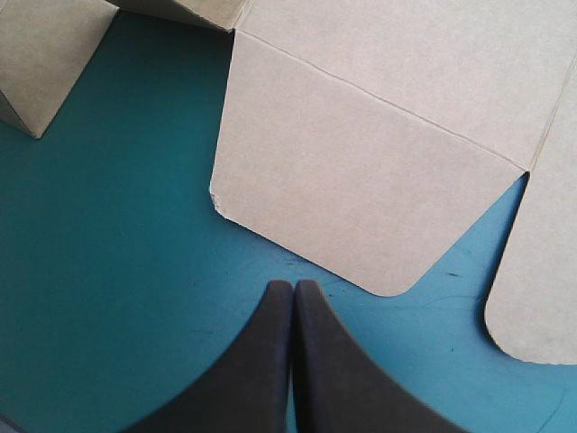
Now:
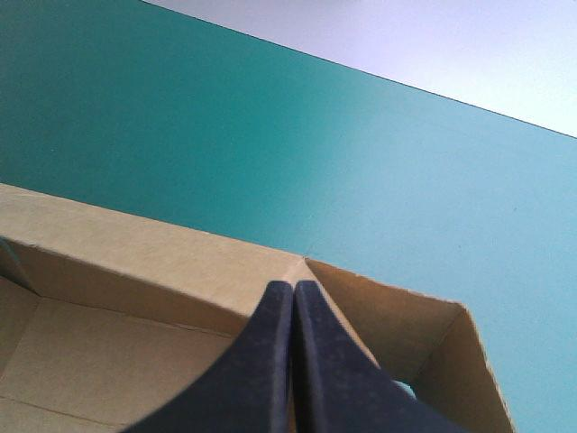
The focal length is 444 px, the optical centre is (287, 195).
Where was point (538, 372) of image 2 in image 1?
out of view
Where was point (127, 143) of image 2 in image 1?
out of view
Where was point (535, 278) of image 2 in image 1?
out of view
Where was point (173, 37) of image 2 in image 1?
out of view
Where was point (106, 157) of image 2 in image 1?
out of view
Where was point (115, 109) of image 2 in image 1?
out of view
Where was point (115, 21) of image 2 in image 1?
out of view
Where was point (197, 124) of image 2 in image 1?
out of view
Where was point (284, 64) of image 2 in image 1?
out of view
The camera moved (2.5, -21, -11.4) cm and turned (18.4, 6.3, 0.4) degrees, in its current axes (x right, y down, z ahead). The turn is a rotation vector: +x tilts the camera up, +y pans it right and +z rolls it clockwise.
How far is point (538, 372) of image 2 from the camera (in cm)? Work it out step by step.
Match in image 1: out of view, so can't triangulate
Depth by eye ≈ 43.4 cm
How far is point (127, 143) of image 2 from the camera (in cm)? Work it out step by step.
Match in image 1: out of view, so can't triangulate
Depth by eye ≈ 55.6 cm
